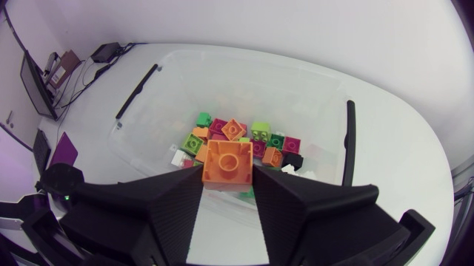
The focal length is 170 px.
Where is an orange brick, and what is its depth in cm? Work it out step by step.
Pixel: (227, 163)
Edge pixels: (226, 190), (229, 141)
Apparent size = √((229 - 226)² + (190 - 141)²) = 49 px
Real size ≈ 4.1 cm
Depth = focal length · real size / apparent size = 170 · 4.1 / 49 = 14.2 cm
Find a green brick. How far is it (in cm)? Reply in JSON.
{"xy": [193, 142], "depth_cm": 31.6}
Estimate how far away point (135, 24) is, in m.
0.588
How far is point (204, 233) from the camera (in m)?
0.262
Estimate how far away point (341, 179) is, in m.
0.119
